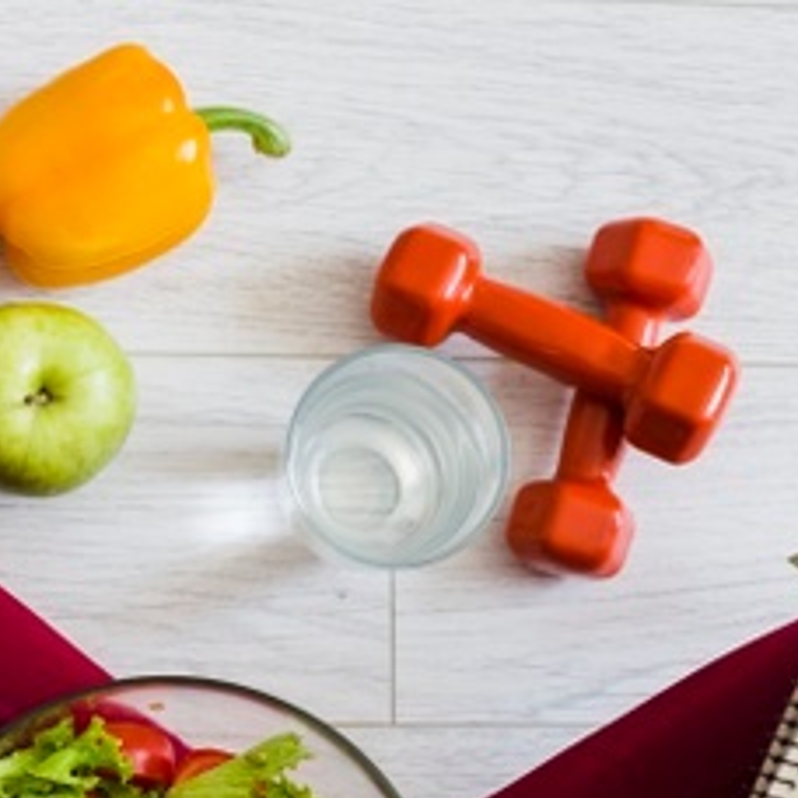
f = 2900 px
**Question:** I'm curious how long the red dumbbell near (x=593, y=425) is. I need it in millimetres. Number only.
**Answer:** 152

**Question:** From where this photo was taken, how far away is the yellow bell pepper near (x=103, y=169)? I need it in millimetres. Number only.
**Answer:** 1181

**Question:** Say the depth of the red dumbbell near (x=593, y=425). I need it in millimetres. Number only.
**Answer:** 1215

